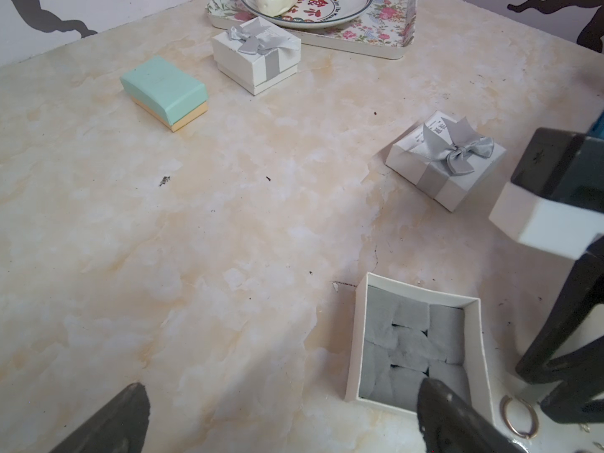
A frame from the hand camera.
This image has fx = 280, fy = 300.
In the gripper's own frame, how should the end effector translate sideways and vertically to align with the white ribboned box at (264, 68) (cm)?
1.8 centimetres to the left / 10.6 centimetres up

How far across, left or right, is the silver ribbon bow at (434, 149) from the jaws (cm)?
13.4 centimetres to the right

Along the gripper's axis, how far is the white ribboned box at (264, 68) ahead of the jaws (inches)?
around 11.9 inches

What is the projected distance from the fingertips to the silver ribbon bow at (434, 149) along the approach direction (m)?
around 0.190 metres

